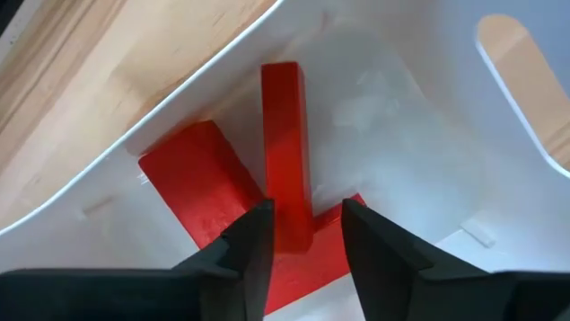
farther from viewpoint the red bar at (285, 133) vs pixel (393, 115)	pixel (393, 115)
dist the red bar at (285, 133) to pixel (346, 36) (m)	0.058
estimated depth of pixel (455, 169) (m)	0.145
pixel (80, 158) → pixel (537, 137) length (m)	0.234
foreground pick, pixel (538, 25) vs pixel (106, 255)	pixel (538, 25)
